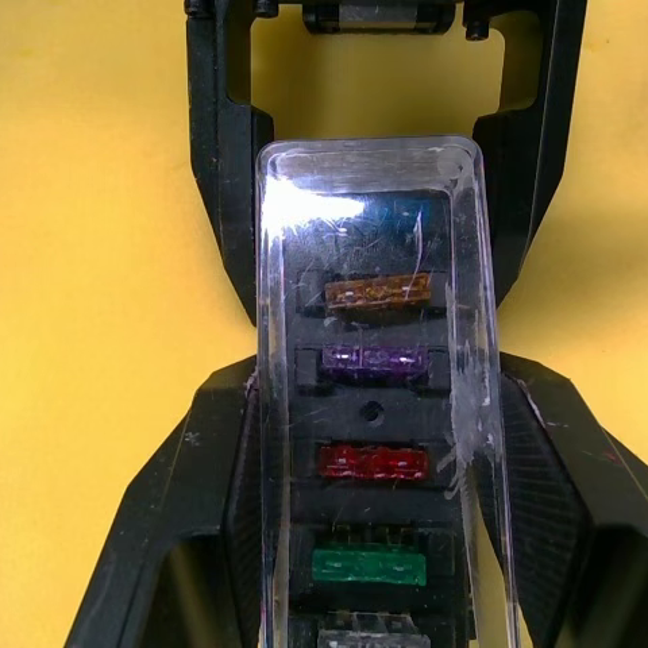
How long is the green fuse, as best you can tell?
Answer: 17 mm
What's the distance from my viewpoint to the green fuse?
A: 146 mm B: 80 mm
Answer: B
